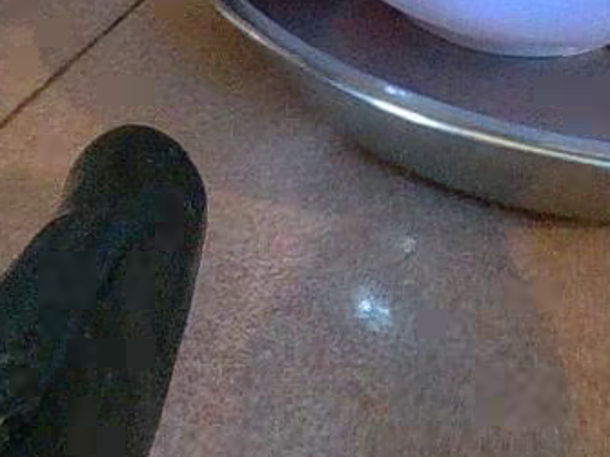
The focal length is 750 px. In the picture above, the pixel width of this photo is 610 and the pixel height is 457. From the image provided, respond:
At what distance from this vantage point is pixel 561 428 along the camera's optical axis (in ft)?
0.365

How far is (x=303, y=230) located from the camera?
0.140 metres

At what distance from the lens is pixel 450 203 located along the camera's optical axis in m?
0.144

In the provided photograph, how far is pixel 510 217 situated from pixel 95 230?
0.089 m

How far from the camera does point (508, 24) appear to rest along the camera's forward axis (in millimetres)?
138

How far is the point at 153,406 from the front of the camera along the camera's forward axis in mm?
83

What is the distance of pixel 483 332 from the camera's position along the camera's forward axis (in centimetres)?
12.3

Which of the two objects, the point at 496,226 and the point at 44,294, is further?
the point at 496,226

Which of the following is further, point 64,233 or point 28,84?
point 28,84

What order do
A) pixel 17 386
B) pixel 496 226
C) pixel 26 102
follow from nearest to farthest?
pixel 17 386, pixel 496 226, pixel 26 102

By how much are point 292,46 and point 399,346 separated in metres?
0.053

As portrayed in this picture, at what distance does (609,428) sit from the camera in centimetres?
11.1

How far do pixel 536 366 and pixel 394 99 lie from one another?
4.9cm

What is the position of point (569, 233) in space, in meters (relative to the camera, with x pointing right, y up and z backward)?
(0.051, -0.001, -0.137)

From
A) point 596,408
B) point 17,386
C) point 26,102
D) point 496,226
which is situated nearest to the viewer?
point 17,386

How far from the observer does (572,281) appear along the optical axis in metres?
0.130

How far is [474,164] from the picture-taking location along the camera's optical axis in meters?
0.121

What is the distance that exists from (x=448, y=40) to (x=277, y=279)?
78mm

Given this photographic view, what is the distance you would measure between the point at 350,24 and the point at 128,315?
123 mm

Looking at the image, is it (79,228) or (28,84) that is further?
(28,84)

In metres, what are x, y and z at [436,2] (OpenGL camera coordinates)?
(0.026, 0.045, -0.141)

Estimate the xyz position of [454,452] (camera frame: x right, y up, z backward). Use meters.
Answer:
(0.022, -0.033, -0.109)

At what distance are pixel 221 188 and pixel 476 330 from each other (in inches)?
2.25
